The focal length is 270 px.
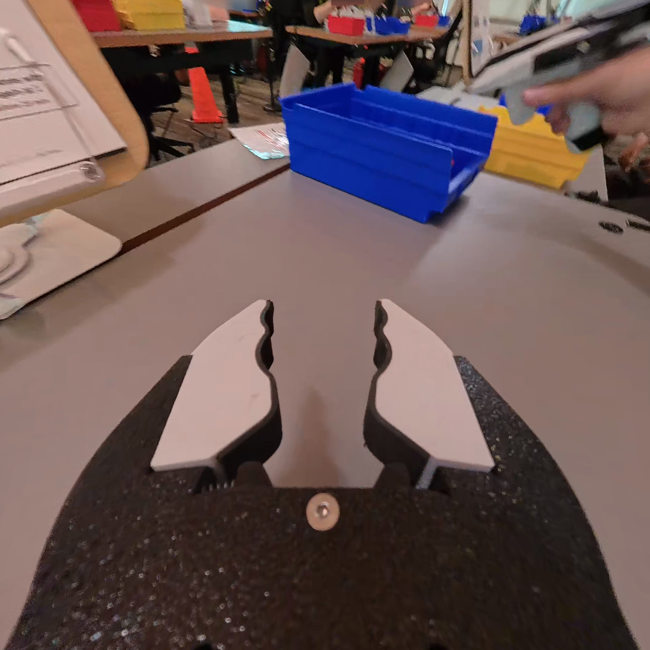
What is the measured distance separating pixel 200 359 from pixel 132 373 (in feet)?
0.61

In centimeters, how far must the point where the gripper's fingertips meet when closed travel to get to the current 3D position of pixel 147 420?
9.3

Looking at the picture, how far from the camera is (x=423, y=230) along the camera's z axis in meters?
0.40

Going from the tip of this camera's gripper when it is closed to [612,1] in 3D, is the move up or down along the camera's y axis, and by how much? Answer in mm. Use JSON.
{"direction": "up", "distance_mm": 288}

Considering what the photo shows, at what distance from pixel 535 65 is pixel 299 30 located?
11.007 ft

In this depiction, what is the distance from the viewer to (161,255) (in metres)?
0.32

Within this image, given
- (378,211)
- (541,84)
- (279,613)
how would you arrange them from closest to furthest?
(279,613) < (541,84) < (378,211)

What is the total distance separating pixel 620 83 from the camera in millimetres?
244

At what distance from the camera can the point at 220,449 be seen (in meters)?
0.06

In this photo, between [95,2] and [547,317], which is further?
[95,2]

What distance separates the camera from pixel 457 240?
390 millimetres

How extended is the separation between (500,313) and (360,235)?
19.9cm

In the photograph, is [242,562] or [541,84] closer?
[242,562]

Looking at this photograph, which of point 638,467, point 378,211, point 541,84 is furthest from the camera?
point 378,211

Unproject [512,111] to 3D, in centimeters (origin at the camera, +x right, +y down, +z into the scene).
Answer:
(20.0, -22.7, 29.1)

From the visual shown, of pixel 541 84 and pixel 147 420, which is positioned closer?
pixel 147 420

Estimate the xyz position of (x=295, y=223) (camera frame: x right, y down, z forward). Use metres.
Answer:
(-0.042, -0.145, 0.388)

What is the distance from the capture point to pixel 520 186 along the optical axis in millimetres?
522

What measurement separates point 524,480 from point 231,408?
0.228ft

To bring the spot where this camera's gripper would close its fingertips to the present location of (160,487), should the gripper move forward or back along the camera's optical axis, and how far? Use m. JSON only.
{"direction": "back", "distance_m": 0.087}

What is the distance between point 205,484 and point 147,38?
1.86 meters

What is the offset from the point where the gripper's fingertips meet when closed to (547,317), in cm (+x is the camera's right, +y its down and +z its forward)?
(24.7, 0.3, 16.0)

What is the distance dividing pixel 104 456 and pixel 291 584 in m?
0.05

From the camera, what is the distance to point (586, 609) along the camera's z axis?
41 millimetres

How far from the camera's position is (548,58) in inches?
9.83

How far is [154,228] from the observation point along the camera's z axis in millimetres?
358

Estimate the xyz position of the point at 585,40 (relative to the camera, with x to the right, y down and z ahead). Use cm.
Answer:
(22.2, -24.3, 23.3)
